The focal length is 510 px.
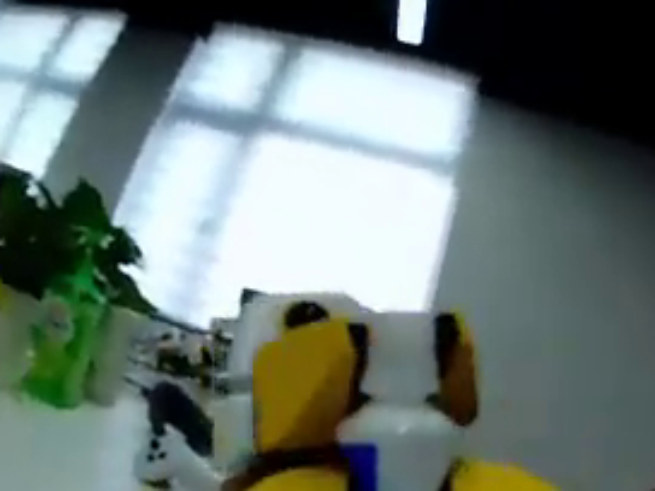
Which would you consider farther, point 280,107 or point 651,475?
point 280,107

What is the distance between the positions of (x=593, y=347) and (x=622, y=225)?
0.68m

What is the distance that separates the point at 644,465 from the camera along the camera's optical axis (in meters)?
1.93

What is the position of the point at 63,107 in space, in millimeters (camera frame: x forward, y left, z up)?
(2936, 1778, 892)

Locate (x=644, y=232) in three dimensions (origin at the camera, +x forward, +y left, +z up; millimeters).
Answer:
(2282, -1659, 68)

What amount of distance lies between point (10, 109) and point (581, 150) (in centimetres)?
374.3

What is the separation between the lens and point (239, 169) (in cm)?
266.3

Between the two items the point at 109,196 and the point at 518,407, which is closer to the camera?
the point at 518,407

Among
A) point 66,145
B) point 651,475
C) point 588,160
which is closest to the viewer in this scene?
point 651,475

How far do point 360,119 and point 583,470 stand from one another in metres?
2.15

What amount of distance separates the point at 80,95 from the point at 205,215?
4.404ft

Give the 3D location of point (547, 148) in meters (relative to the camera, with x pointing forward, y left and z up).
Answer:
(2.496, -1.176, 0.531)

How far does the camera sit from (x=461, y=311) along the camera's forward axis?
2.30 metres

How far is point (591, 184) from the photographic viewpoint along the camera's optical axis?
2403mm

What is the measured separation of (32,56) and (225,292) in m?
2.47

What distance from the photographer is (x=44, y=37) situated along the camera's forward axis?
3.17 meters

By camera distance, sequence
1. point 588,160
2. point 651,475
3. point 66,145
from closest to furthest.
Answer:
point 651,475
point 588,160
point 66,145

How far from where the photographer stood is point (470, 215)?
243.3 cm

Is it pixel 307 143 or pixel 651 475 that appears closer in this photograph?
pixel 651 475

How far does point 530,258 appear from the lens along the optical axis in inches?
91.68

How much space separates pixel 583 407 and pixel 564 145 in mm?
1400

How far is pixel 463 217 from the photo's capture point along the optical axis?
2434mm

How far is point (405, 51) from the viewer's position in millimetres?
2784
